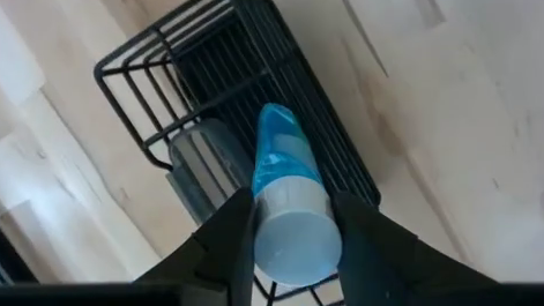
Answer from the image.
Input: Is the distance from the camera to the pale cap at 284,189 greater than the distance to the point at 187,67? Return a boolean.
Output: False
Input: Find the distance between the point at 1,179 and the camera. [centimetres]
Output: Approximately 32.0 centimetres.
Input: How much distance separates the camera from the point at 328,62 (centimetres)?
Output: Approximately 24.3 centimetres.
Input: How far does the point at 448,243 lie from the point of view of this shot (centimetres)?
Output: Approximately 26.7 centimetres.
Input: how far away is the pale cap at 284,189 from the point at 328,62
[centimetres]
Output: Approximately 16.4 centimetres.
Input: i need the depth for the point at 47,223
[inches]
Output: Approximately 12.8 inches.
